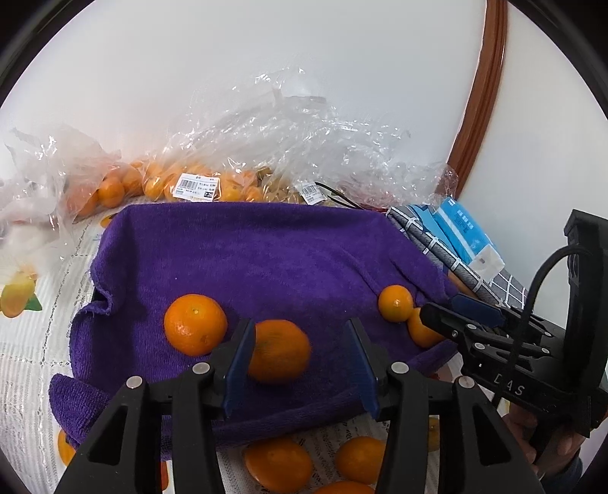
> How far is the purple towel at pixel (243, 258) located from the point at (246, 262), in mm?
6
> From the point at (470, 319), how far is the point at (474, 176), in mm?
566
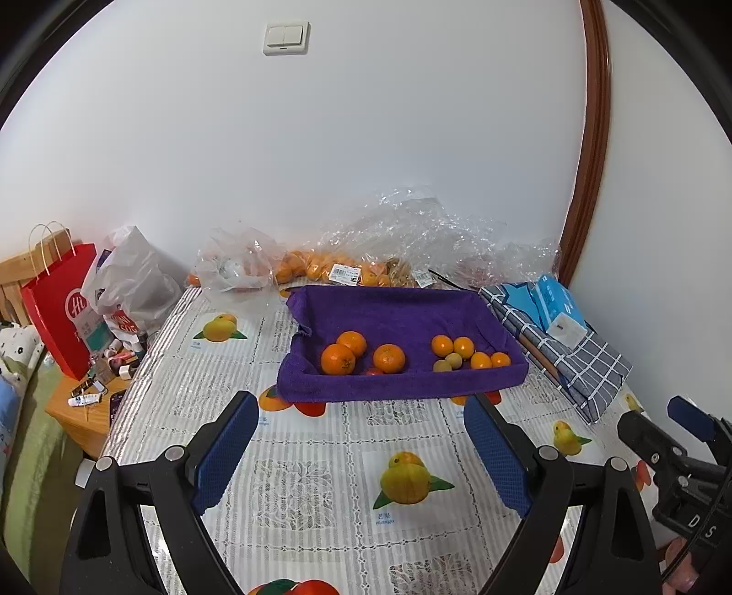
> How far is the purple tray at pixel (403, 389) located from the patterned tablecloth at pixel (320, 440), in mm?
117
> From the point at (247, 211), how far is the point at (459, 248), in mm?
484
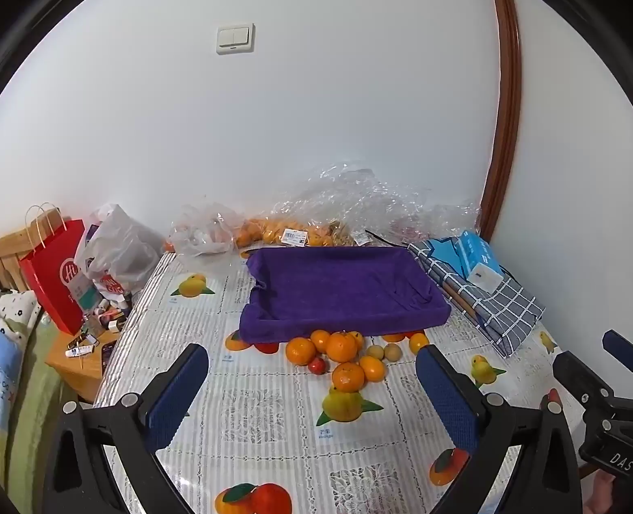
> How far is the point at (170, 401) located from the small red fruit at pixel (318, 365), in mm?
264
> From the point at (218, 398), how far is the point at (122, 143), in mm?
673
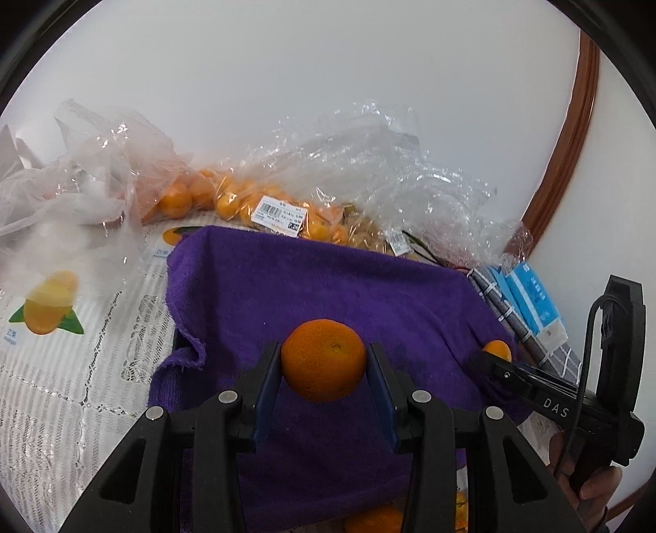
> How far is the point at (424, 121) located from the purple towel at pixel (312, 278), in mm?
331
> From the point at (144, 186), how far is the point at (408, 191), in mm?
355
